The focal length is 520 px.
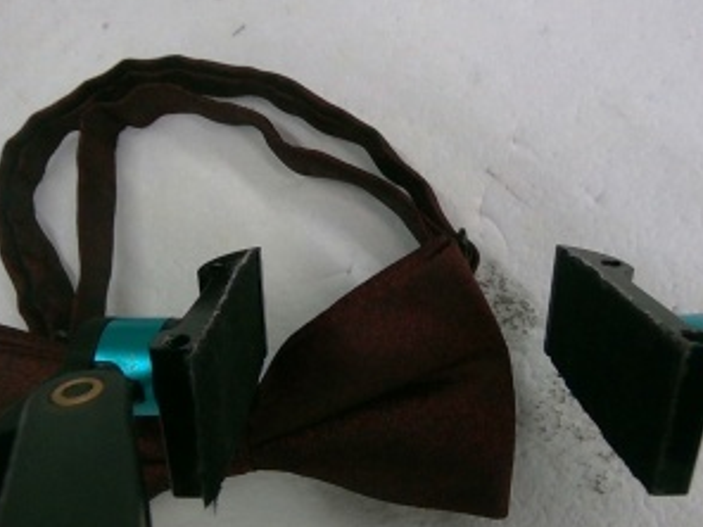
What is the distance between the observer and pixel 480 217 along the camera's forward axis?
12.5 cm

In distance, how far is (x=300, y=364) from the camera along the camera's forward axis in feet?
0.316

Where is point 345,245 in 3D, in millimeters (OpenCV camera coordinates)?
(-1, -4, 128)

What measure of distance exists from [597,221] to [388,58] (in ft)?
0.226

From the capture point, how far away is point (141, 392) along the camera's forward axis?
0.072 m

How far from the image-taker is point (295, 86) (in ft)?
0.421

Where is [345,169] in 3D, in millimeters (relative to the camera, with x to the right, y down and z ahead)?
(-1, -23, 128)

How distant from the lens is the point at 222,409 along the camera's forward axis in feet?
0.237

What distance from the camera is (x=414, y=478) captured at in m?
0.103

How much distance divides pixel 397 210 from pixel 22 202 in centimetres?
10.2

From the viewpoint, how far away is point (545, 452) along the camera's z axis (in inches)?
4.31

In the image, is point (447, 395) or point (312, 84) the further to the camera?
point (312, 84)

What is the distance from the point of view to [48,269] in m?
0.134

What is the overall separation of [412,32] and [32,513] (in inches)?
5.35

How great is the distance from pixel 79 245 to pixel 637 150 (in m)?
0.142

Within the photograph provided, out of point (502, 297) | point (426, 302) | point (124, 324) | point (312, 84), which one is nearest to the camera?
point (124, 324)

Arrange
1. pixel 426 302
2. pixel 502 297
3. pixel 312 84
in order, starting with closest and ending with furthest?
pixel 426 302, pixel 502 297, pixel 312 84

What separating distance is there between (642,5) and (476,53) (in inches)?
1.72

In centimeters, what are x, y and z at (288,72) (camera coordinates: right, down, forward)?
(-1.7, -5.3, 14.4)

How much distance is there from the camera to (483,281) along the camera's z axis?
0.396 ft

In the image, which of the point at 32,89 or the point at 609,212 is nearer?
the point at 609,212

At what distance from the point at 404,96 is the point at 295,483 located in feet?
0.327

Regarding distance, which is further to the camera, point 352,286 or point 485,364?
point 352,286
